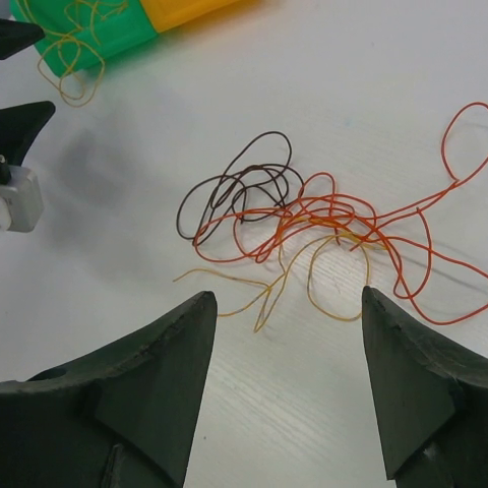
Prompt: find the forward offset of the adjoining orange bin at x=168, y=14 from the fingertips along the gripper's axis
Report lengths in centimetres. Leave out the unit.
Response: 33.1

Prompt: How much do the fingers need to go left or right to get in line with the adjoining orange bin at x=168, y=14 (centimetres)?
Response: 12.0 left

